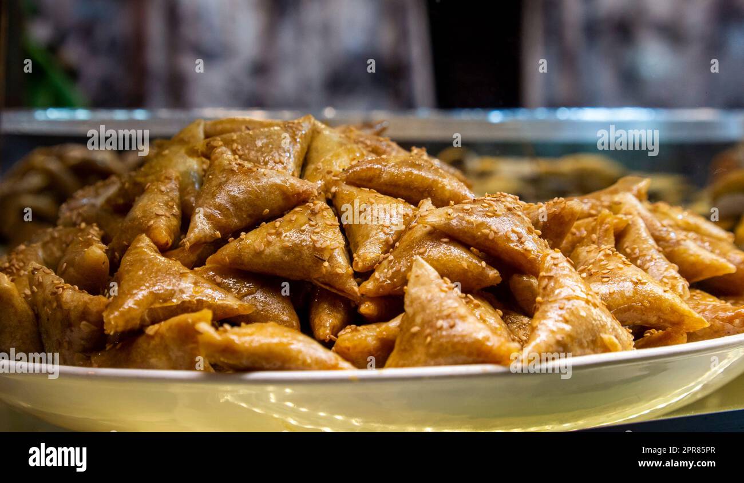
The distance from the surface at (446, 355) to the fried pastry at pixel (265, 348) is 8 cm.
The camera sees the fried pastry at pixel (265, 348) at a depth of 40 cm.
The distance between the camera and the surface at (446, 355) comes out to 41 cm.
The estimated depth of the surface at (72, 405) from the camera is 42 cm.
The surface at (542, 220) has a depth from the camera of 50 cm.
From where the picture was taken, the surface at (263, 184) is about 48 cm away.
The estimated distance from the surface at (72, 405) to the surface at (263, 184) is 15 cm.
